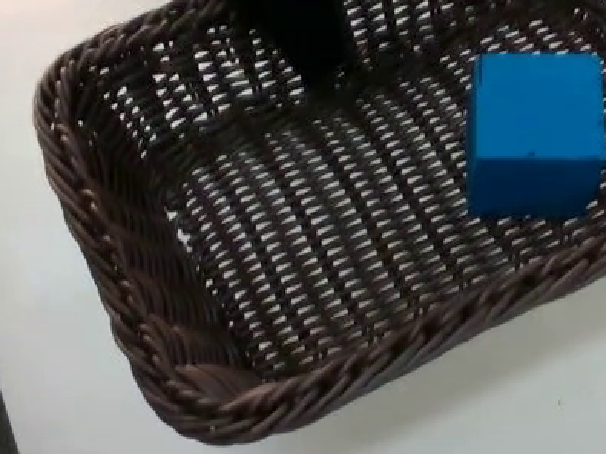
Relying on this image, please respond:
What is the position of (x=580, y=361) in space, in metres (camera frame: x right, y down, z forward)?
(0.151, 0.073, 0.503)

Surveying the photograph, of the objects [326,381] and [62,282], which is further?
[62,282]

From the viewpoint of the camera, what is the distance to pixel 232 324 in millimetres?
483

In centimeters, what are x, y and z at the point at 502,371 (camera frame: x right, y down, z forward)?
(10.8, 7.9, 50.1)

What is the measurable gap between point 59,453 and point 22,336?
0.075 m

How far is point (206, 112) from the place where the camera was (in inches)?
20.78

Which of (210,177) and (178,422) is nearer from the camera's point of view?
(178,422)

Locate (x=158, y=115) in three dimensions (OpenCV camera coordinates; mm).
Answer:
(-77, -60, 513)

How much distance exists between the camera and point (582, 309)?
0.521m

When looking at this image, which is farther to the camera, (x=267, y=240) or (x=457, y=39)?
(x=457, y=39)

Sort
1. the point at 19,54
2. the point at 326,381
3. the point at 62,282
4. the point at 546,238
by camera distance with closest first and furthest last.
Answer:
1. the point at 326,381
2. the point at 546,238
3. the point at 62,282
4. the point at 19,54

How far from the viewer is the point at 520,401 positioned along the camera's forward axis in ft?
1.609

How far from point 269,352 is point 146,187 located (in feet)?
0.380

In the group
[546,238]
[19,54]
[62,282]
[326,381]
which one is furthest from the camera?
[19,54]

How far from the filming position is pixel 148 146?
517mm

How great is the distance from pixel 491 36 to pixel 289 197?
0.165m

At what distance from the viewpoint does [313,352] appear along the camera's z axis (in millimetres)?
471

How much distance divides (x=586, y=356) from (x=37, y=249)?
0.321 m

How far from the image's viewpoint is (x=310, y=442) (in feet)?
1.580

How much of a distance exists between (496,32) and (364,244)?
0.167 meters

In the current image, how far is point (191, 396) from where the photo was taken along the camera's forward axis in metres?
0.351

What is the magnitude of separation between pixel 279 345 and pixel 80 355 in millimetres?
118

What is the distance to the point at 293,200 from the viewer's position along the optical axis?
1.727 feet
